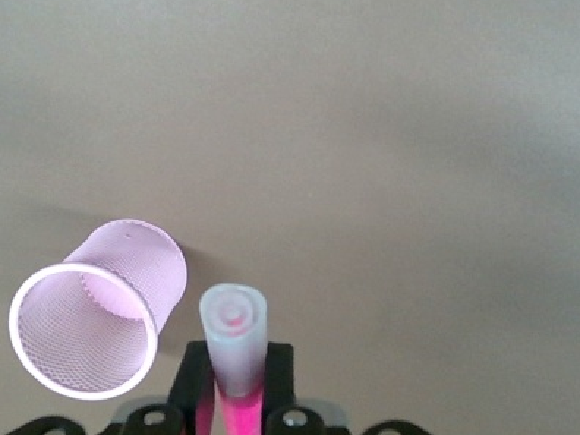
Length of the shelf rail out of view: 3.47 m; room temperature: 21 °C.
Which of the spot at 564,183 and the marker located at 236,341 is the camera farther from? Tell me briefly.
Farther: the spot at 564,183
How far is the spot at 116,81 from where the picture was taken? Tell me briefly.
The camera is 38.1 centimeters from the spot at 116,81.
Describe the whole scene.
A light purple mesh cup lies on its side on a plain greyish-beige surface, with its open end facing the camera. Beside it, black gripper fingers at the bottom edge hold a bright pink marker-like object with a translucent, whitish end. The rest of the surface is empty, with some soft shadows.
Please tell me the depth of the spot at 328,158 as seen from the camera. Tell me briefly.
Estimated at 39.1 centimeters.
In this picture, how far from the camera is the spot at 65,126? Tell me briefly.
Somewhere near 39.3 centimeters.
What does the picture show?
A black gripper holds a pink marker-like object with a translucent end next to a light purple mesh cup lying on a plain greyish surface.
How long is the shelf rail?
3.47 m
